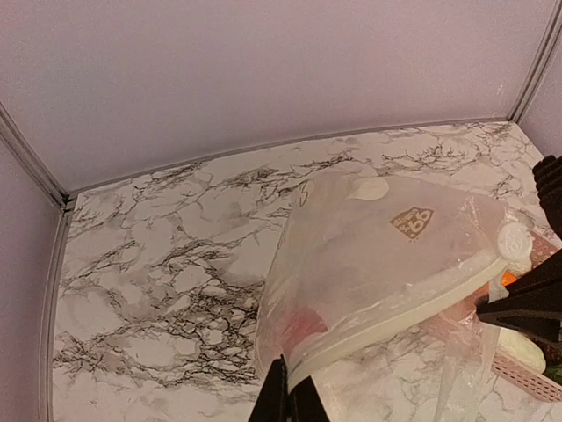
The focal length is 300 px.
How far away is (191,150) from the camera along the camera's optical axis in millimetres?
566

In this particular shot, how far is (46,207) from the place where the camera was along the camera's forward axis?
50.7cm

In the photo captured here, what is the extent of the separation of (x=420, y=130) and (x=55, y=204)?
2.746 ft

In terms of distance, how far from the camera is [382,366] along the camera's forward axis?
1.107 feet

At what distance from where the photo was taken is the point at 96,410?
0.995ft

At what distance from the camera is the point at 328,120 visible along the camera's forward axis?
0.58m

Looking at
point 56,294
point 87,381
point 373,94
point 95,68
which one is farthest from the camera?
point 373,94

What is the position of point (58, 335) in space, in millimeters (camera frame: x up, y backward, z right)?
(-196, -364, -378)

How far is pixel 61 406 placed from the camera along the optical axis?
0.30m

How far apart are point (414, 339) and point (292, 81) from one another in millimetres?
461

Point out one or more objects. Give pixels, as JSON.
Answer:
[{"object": "whitish zipper", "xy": [413, 313]}]

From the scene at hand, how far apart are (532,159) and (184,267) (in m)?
0.79

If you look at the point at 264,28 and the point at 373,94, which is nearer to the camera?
the point at 264,28

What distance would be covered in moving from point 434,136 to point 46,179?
33.70 inches

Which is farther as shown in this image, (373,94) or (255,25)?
(373,94)

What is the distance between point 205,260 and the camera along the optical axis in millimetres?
438

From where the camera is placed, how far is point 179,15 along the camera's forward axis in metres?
0.36

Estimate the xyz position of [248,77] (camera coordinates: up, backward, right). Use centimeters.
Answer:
(23.9, -47.1, -6.5)
